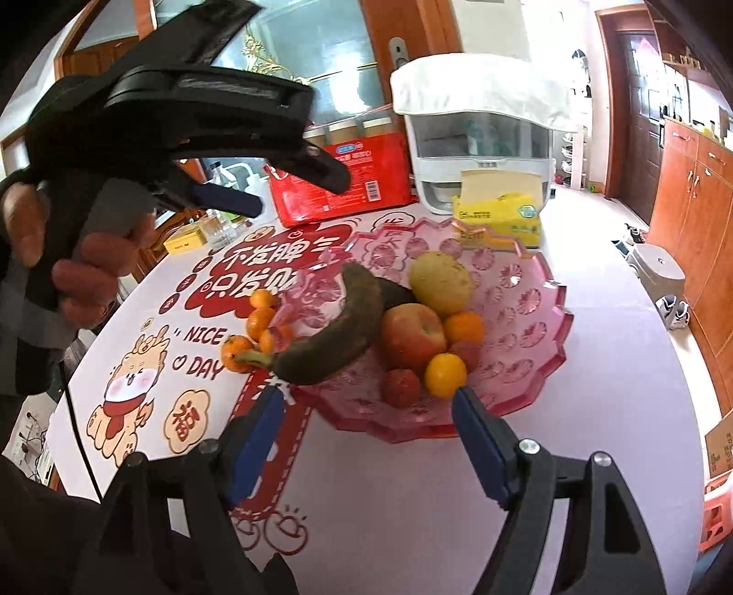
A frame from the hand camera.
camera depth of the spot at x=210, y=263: 0.569 m
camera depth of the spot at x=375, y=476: 0.202 m
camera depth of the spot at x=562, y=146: 2.018 m
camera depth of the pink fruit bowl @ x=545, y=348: 0.185 m
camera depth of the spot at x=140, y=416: 0.285 m
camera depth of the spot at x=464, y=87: 0.294 m
